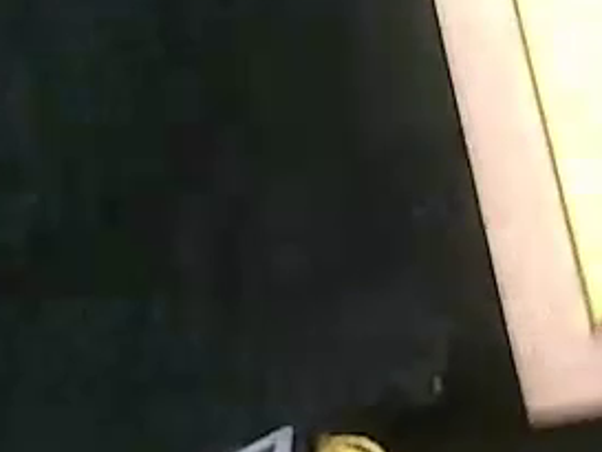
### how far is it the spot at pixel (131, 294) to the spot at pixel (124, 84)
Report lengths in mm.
31 mm

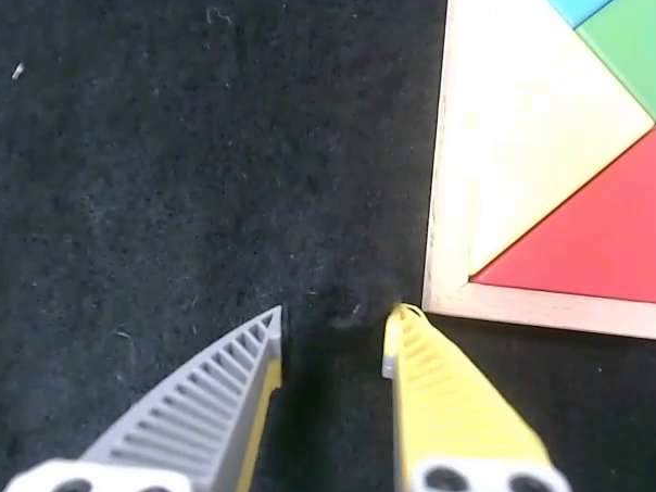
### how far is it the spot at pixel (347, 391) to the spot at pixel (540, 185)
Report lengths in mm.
79 mm

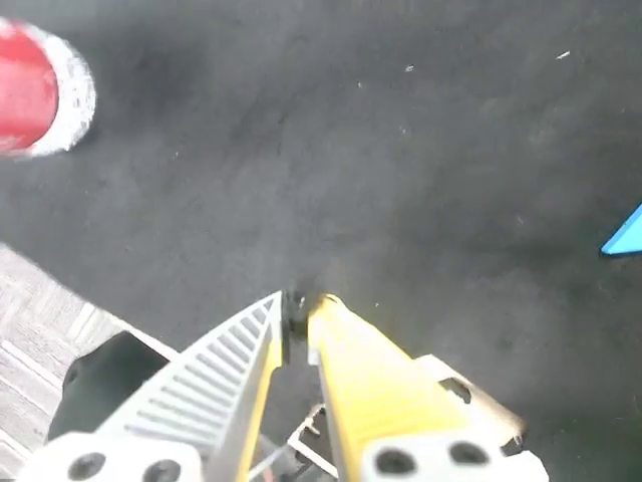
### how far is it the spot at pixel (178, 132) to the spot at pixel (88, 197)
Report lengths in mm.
65 mm

